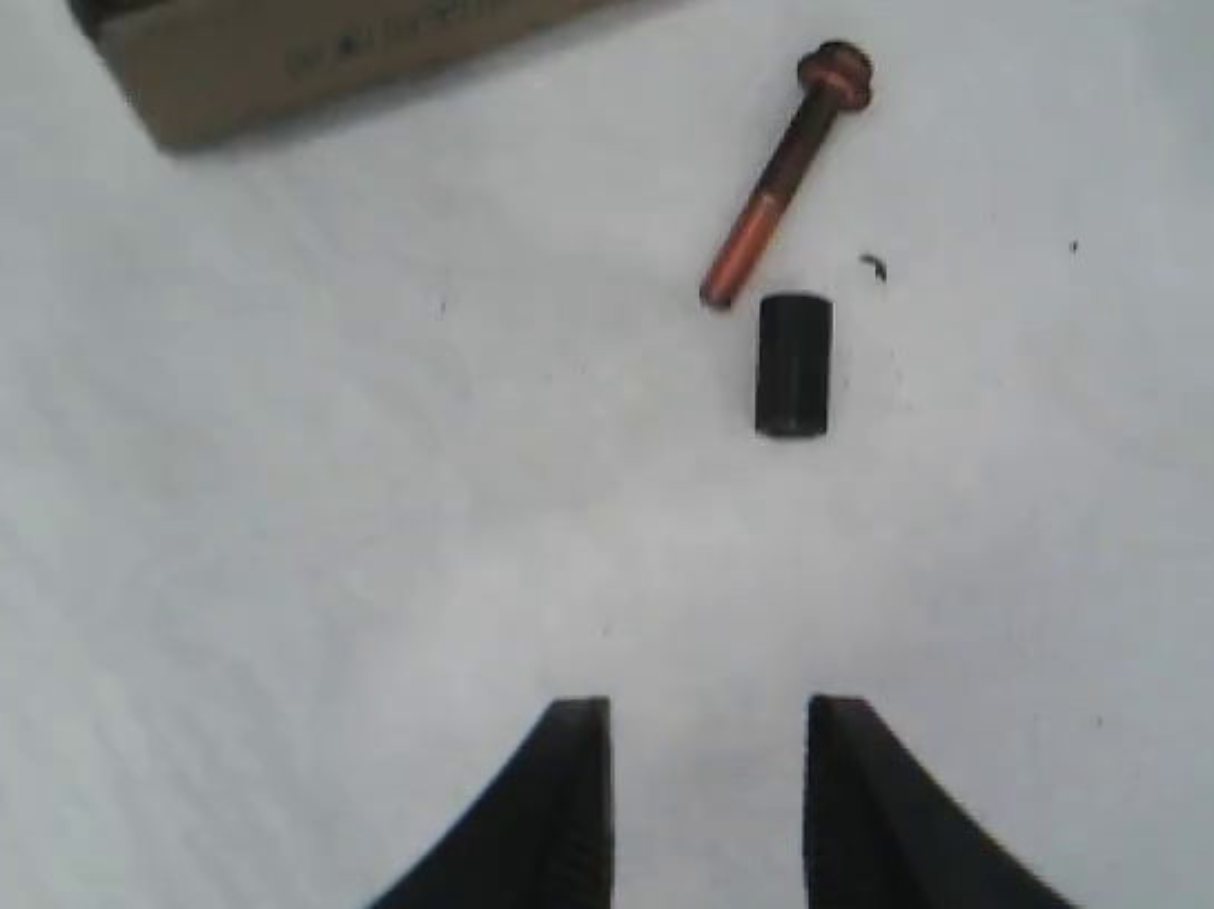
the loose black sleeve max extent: 3.3 centimetres
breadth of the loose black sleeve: 1.7 centimetres
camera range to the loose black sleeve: 25.2 centimetres
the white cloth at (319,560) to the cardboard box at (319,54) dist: 10.3 centimetres
